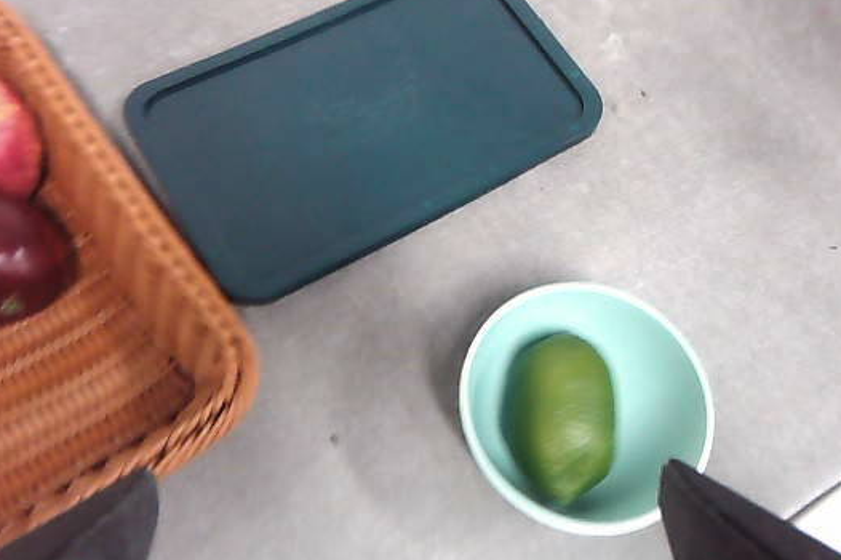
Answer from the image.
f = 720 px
* **the avocado max extent (mm):** 84
* **farther from viewpoint the dark tray vs the wicker basket:** dark tray
* **the avocado grasp width (mm):** 51
* **the dark tray length (mm):** 267
